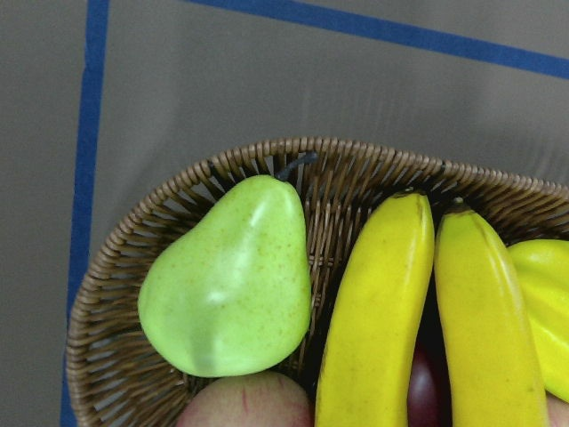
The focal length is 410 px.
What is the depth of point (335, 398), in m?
0.161
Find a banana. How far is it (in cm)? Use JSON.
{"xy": [382, 293], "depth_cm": 16.1}
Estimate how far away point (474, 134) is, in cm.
22.5
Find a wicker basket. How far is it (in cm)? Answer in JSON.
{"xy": [123, 384], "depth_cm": 21.4}
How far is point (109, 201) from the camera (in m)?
0.218
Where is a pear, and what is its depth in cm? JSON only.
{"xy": [224, 298], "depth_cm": 15.9}
